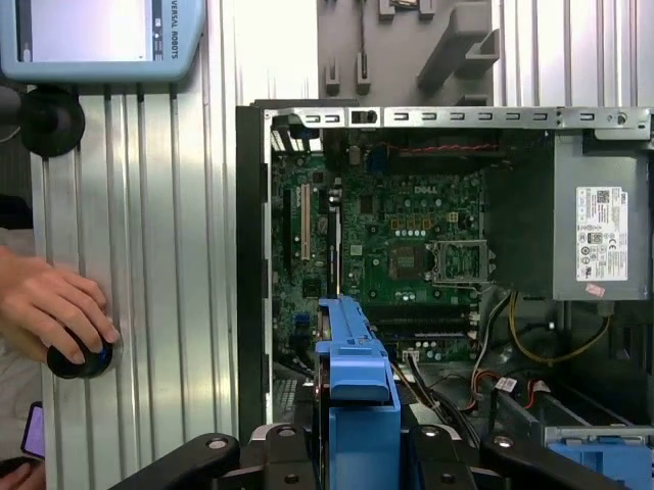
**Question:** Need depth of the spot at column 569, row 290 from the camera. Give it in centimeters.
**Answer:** 33.1 centimeters

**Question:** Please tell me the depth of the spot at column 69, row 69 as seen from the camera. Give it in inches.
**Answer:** 17.8 inches

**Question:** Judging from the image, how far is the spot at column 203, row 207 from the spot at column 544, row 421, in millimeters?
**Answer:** 419 millimeters

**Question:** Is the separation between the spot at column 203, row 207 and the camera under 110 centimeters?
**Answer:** Yes

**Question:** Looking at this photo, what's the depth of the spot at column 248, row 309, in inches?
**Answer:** 12.5 inches

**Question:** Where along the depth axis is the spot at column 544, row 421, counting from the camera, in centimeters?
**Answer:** 35.5 centimeters

